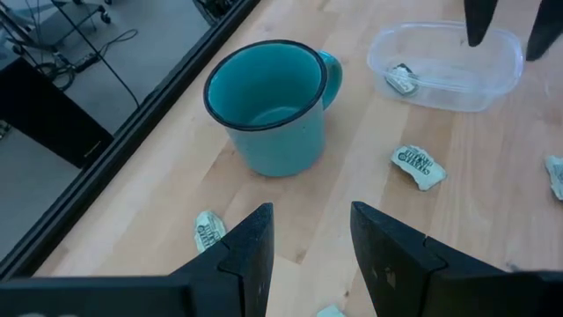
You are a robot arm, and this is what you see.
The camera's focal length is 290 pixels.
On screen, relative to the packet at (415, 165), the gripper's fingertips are lower.
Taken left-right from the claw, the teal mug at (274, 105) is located 1 in left.
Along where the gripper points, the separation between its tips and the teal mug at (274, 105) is 10 in.
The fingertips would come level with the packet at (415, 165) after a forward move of 7 in.
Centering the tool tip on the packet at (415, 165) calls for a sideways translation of 5 in right.
